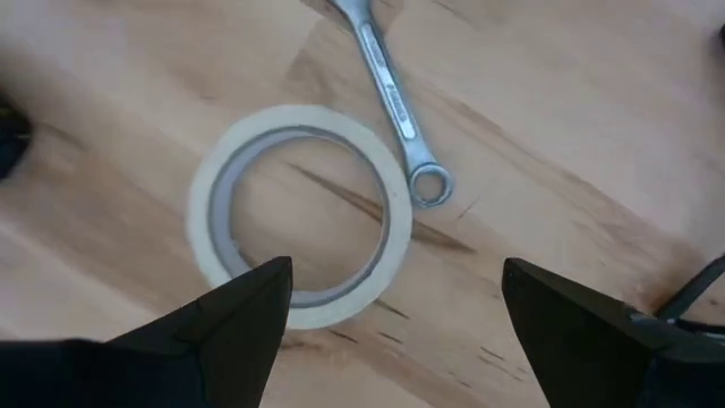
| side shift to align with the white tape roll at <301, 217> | left: 4 centimetres |
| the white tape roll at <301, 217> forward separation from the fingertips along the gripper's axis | 7 centimetres |
